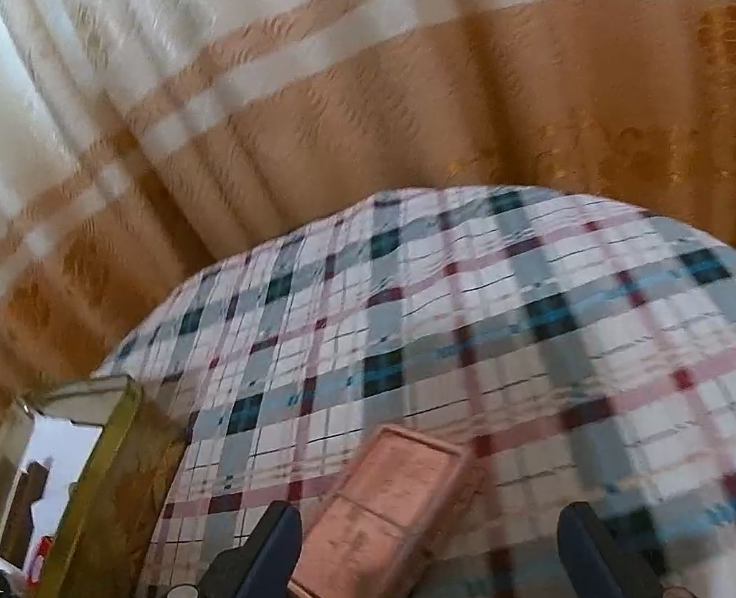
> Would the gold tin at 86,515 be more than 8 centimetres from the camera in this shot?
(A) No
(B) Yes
B
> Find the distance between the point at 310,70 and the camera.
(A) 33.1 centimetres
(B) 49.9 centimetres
A
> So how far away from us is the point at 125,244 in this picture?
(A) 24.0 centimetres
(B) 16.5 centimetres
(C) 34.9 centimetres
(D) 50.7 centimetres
D
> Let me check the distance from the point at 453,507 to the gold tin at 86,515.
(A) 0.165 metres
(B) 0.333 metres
A
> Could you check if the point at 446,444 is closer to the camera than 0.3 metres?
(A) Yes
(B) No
A
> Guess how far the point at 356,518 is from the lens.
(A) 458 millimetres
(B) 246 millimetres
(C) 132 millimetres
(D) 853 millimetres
C
